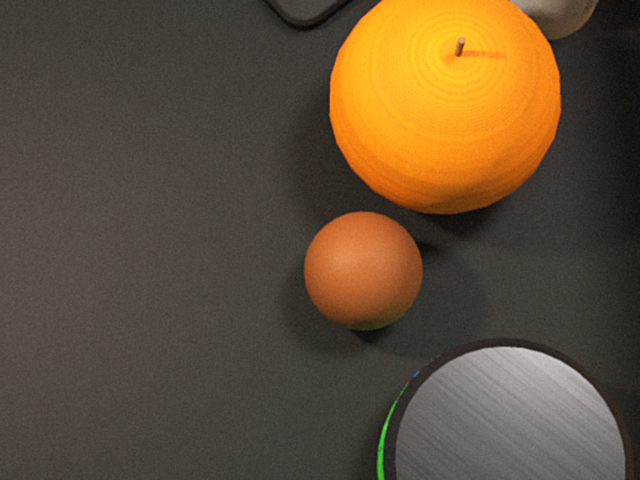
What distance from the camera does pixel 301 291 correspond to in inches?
16.42

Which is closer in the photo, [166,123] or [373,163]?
[373,163]

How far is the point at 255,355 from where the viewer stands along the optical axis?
1.345ft

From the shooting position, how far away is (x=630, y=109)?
1.440 ft

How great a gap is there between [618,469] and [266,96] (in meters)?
0.194

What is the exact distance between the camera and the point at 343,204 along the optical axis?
1.400 feet

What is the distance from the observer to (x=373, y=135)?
0.371m

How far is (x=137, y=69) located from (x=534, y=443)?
0.213m

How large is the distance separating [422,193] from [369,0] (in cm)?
11.1

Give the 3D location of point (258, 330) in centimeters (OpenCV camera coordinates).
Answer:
(-2.3, 3.4, 41.3)

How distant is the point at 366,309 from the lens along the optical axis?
38.0 cm

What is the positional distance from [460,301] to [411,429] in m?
0.067

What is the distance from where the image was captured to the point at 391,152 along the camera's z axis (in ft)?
1.211

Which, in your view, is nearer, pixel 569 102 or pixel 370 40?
pixel 370 40

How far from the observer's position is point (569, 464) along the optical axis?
36.6 cm

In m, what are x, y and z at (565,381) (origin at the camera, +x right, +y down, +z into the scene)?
(0.084, 0.048, 0.374)

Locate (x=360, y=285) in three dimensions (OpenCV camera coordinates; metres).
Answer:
(0.014, 0.016, 0.376)

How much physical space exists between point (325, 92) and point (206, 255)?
0.082m

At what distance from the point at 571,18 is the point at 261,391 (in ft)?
0.619

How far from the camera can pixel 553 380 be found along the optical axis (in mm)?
374
